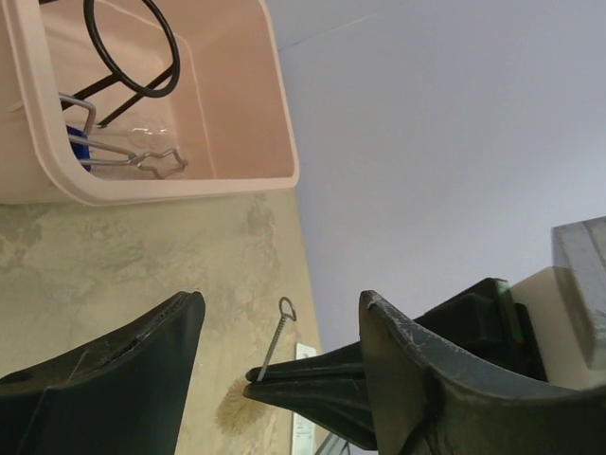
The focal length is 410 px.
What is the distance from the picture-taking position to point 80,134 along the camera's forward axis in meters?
0.32

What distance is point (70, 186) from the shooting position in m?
0.20

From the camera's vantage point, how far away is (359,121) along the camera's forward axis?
2.429 feet

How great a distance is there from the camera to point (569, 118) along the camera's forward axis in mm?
609

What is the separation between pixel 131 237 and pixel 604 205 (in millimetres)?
646

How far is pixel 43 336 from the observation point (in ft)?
1.03

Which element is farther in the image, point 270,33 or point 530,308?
point 270,33

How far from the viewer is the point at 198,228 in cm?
50.8

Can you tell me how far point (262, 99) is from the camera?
1.478 feet

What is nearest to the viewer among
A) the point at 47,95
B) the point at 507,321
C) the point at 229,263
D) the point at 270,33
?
the point at 507,321

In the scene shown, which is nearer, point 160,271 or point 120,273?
point 120,273

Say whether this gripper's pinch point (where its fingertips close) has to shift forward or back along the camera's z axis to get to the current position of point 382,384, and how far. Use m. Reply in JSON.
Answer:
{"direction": "back", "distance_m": 0.037}

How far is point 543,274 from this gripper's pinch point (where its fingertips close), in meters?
0.11

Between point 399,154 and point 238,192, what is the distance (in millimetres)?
444

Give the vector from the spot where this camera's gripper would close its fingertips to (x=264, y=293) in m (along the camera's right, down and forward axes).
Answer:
(-0.050, 0.075, 0.476)

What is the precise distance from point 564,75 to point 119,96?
0.62 metres

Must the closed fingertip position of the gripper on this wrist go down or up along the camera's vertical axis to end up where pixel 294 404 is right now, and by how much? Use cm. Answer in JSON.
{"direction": "down", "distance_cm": 6.0}

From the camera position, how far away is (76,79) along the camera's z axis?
37.7 cm

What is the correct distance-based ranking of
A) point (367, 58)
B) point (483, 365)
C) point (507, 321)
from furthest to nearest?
1. point (367, 58)
2. point (507, 321)
3. point (483, 365)

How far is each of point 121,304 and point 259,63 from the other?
29.0 cm

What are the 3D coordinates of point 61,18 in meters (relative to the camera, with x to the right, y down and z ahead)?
(-0.220, -0.190, 0.366)

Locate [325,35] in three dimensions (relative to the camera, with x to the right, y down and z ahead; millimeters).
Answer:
(41, -359, 762)

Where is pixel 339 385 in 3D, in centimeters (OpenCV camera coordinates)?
(1.7, 7.3, 18.8)

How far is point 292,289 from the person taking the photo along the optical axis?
0.70 metres

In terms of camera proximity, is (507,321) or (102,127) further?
(102,127)

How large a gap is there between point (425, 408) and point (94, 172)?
1.255 ft

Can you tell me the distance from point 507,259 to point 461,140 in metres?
0.20
